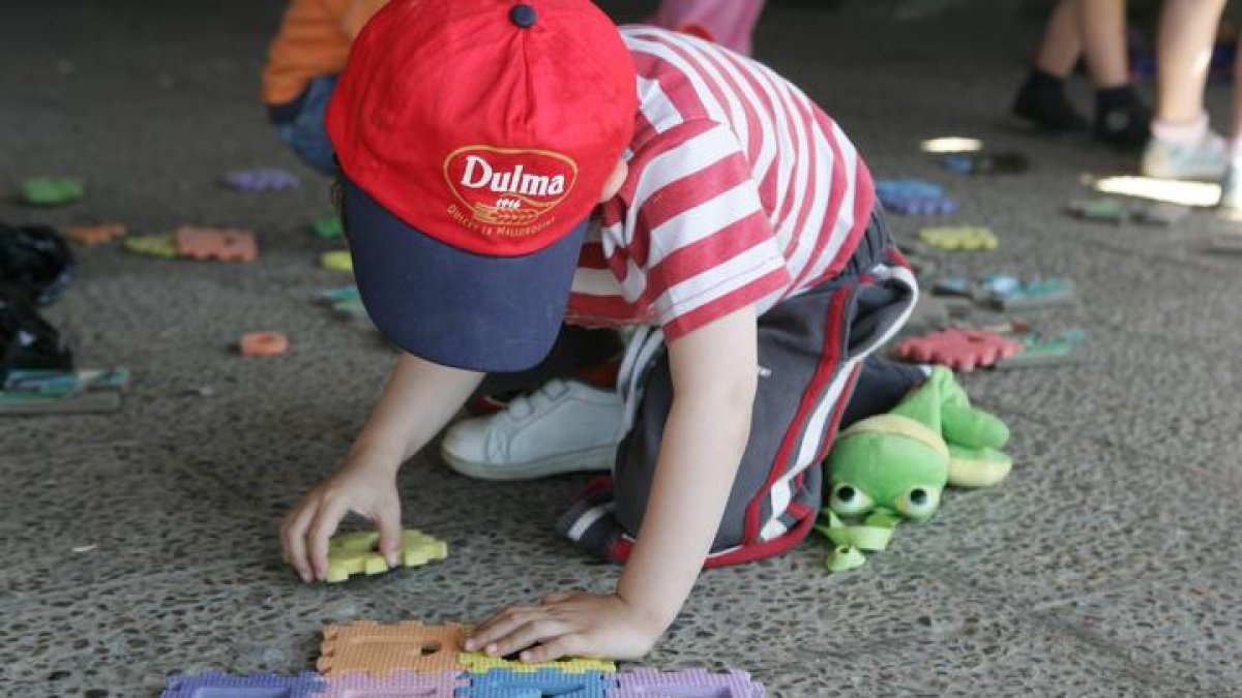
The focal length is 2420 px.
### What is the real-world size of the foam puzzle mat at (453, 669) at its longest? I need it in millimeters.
343 mm.

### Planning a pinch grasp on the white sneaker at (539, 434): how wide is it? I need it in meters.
0.060 m.

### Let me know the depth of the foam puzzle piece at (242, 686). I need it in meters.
1.398 m.

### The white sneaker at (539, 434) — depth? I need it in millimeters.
1744 mm.

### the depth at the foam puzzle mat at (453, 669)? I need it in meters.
1.425 m.

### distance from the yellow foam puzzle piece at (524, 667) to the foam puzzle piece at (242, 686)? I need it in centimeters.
16.4 cm.

